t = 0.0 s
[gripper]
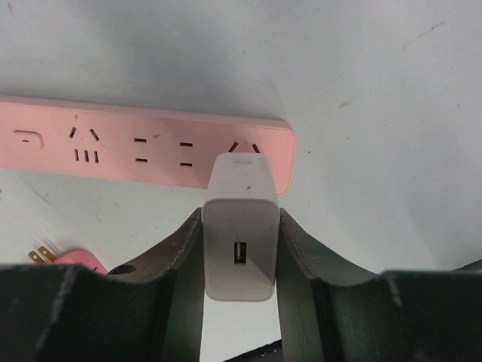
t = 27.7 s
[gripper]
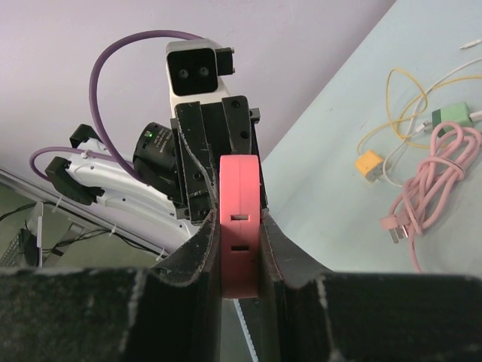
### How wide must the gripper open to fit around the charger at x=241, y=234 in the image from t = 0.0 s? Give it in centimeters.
3.0 centimeters

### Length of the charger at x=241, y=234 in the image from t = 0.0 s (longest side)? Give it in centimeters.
7.5 centimeters

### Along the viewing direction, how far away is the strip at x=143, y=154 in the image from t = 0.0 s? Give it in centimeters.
18.0 centimeters

